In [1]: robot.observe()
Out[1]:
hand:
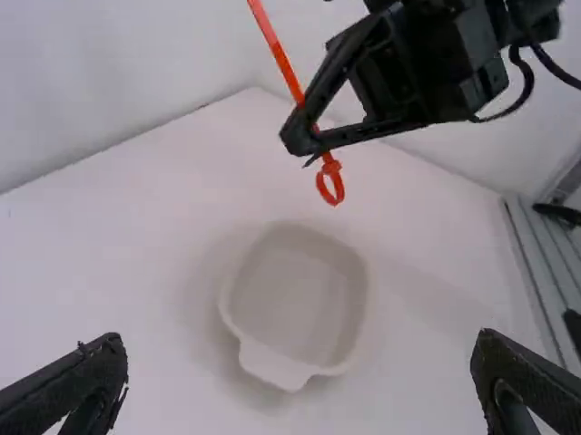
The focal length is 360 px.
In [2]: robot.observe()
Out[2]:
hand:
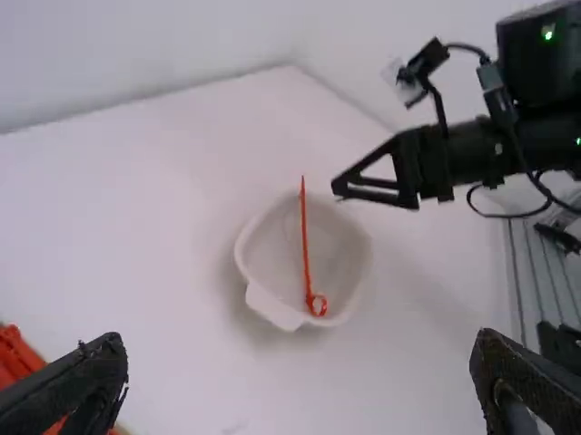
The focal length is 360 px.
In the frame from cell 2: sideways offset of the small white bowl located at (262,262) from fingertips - left 4 cm
